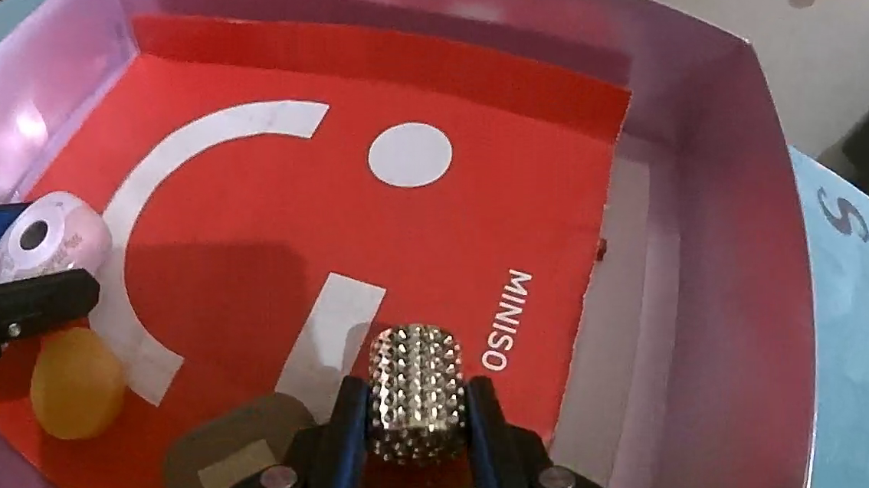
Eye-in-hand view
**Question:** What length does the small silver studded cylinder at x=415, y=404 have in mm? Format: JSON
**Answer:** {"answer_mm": 36}

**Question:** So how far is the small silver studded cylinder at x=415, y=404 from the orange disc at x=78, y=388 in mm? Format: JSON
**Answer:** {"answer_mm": 106}

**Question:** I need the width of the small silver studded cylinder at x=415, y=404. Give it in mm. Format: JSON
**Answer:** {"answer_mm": 23}

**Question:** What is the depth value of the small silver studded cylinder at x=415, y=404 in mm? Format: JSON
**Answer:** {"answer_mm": 107}

